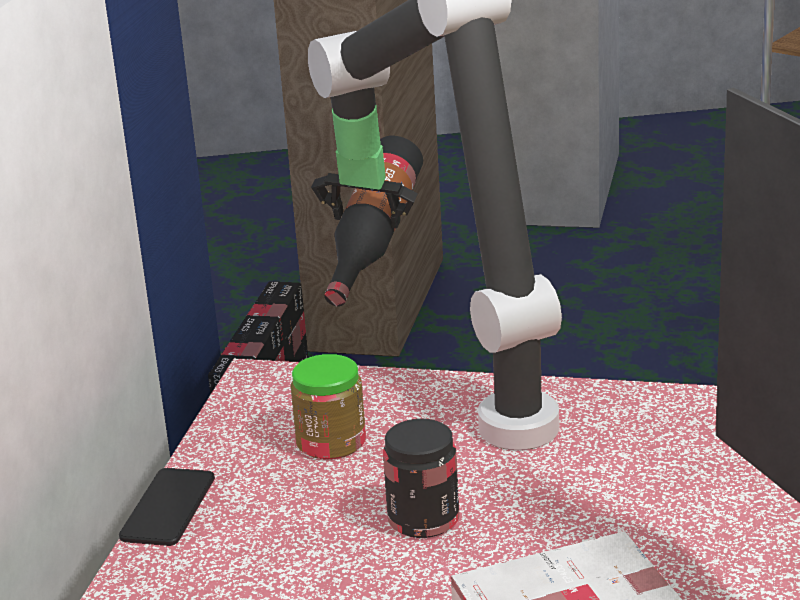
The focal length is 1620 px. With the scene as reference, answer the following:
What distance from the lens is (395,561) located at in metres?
1.76

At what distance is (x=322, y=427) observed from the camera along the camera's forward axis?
1.93 meters

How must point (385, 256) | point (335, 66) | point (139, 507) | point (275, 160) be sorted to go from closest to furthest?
1. point (139, 507)
2. point (335, 66)
3. point (385, 256)
4. point (275, 160)

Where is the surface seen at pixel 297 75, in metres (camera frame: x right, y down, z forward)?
(-0.216, -0.473, 3.411)

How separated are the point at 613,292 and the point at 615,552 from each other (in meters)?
2.27

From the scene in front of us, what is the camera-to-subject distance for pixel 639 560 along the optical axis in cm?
165.1

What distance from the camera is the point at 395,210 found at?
222.7 centimetres

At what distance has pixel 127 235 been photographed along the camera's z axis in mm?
2125

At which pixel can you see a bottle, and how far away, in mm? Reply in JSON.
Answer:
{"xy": [370, 219], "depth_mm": 2230}

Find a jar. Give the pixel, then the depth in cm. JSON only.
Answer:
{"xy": [328, 406], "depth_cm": 191.9}

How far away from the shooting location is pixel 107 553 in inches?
83.02

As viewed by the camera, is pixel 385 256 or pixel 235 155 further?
pixel 235 155

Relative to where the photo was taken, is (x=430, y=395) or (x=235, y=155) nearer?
(x=430, y=395)

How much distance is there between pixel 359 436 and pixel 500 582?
38.1 cm

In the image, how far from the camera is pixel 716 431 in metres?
1.67

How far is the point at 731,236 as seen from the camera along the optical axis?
1558mm

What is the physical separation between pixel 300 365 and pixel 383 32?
413mm

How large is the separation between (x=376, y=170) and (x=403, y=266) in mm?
1496

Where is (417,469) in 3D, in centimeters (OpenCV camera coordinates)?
(1.9, 18.4, 175.4)
